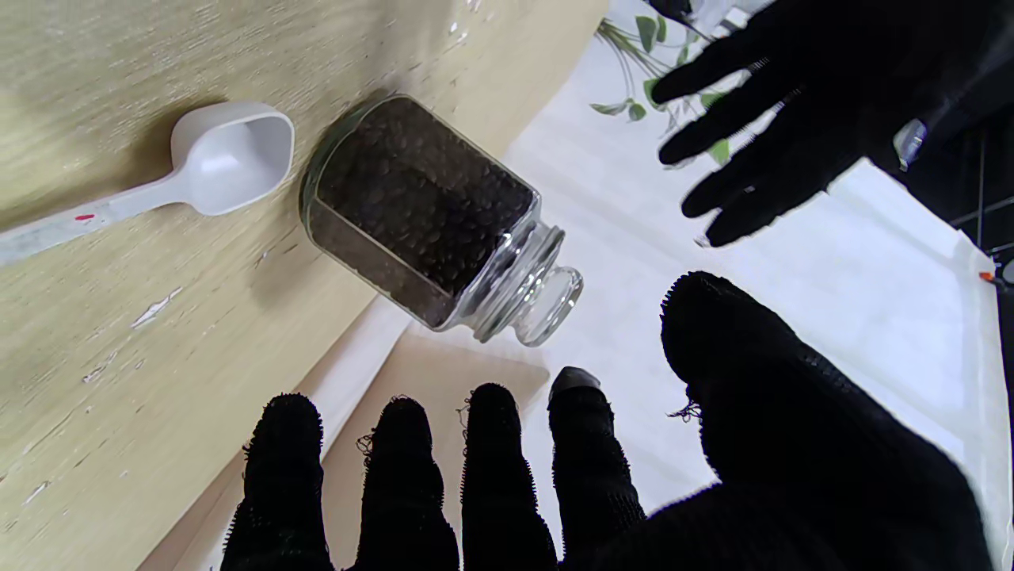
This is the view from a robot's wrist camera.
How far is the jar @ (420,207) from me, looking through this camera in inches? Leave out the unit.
9.6
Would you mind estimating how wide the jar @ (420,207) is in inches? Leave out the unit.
4.4
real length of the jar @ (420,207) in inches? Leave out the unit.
7.2
